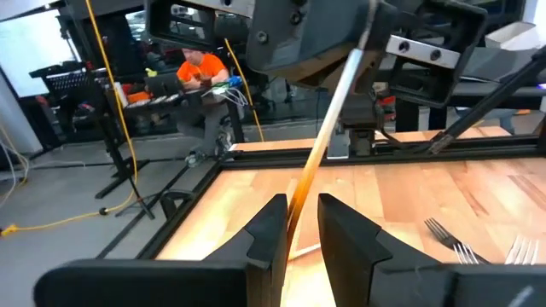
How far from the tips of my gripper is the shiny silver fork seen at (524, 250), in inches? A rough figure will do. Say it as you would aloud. Seventeen inches.
